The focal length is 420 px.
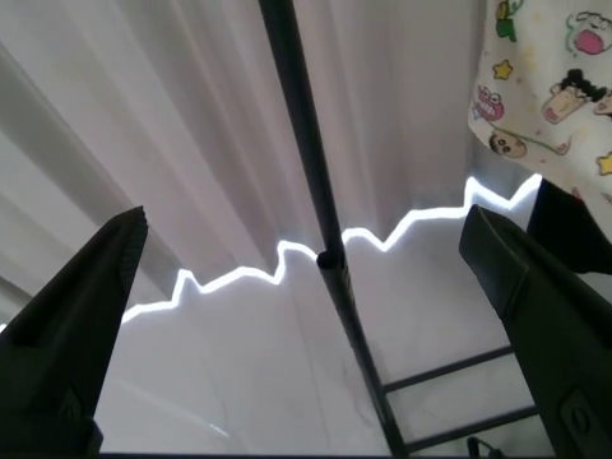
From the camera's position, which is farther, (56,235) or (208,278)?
(208,278)

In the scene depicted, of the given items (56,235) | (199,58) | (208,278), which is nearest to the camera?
(199,58)

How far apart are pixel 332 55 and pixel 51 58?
51.2 cm

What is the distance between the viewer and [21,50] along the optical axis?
66.2 cm

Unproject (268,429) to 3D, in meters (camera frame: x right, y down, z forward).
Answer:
(-0.100, 0.522, 1.070)

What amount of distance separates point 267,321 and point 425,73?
2.581 feet

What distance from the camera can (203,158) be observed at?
3.146 feet

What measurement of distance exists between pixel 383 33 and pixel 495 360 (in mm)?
830

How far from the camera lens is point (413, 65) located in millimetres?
858

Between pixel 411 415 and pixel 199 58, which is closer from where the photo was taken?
pixel 199 58

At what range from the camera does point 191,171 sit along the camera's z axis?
3.254ft

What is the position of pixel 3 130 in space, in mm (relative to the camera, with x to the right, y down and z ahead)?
(-584, -191, 746)

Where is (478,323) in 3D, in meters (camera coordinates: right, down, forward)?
(0.457, 0.251, 1.144)

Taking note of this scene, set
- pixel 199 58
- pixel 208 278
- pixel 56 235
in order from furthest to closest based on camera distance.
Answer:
1. pixel 208 278
2. pixel 56 235
3. pixel 199 58

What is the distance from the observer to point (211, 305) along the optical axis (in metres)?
1.292

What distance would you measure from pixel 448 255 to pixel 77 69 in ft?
3.441

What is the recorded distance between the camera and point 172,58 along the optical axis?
2.493 ft

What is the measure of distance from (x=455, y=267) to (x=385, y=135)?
46.3 cm

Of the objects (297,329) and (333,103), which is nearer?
(333,103)

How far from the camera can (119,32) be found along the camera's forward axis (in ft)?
2.274

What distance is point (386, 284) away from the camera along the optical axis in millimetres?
1235

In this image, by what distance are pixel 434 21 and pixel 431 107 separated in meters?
0.228

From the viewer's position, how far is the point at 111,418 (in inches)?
45.05
